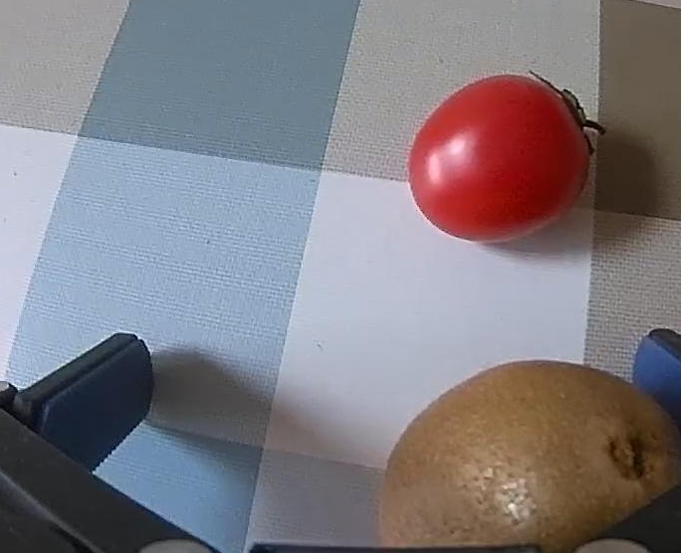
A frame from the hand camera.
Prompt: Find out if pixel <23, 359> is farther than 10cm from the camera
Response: Yes.

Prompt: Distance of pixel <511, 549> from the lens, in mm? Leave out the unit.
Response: 66

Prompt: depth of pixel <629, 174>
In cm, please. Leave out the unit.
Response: 16.7

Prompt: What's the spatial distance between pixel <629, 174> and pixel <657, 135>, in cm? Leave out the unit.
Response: 1.4

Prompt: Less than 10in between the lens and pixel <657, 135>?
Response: Yes.

